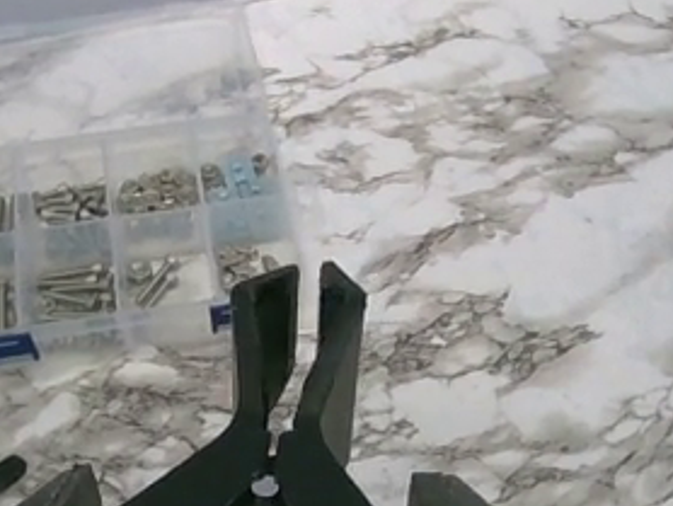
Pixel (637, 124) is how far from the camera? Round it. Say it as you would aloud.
Sixty-four centimetres.
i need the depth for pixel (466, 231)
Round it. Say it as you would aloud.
Fifty-eight centimetres.
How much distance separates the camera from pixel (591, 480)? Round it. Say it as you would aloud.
Forty-eight centimetres.
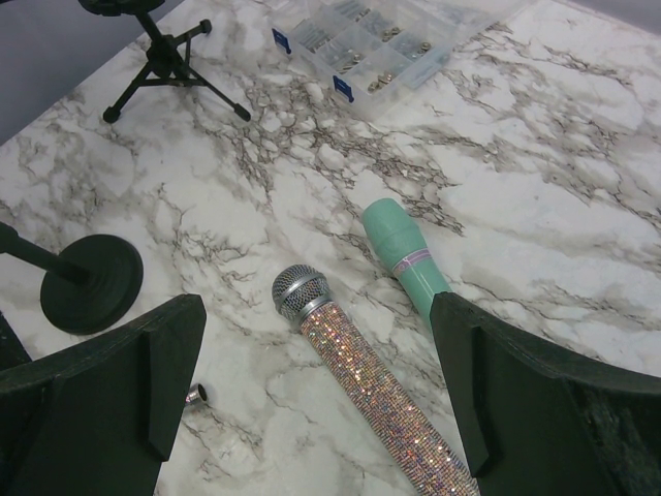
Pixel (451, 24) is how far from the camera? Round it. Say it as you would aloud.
Fifty centimetres.
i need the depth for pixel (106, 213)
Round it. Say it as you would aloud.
Forty-seven centimetres.
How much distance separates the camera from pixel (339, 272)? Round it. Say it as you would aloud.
Thirty-nine centimetres.
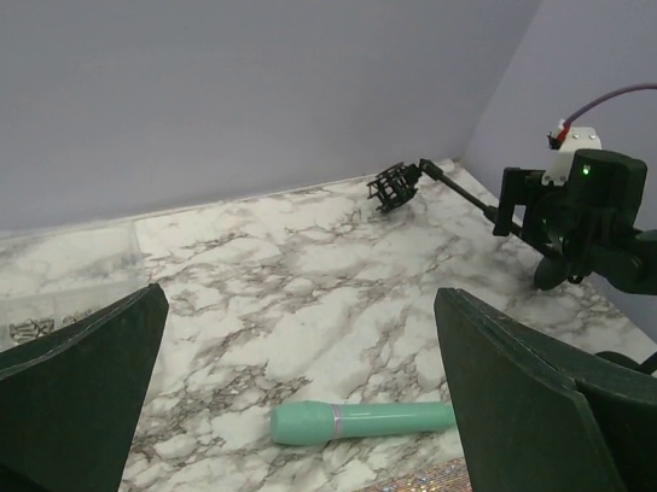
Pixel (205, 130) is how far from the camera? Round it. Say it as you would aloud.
Sixty-six centimetres.
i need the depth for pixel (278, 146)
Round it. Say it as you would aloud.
Seventy-five centimetres.
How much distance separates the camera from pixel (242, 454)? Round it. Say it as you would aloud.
Forty-nine centimetres.
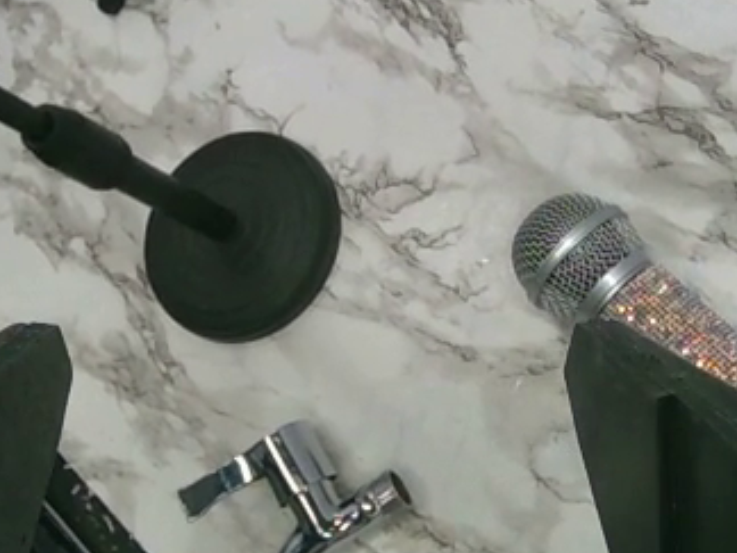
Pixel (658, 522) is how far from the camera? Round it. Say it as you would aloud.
Eleven centimetres.
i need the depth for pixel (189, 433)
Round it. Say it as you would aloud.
Forty-five centimetres.
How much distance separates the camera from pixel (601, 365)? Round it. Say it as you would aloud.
Fourteen centimetres.
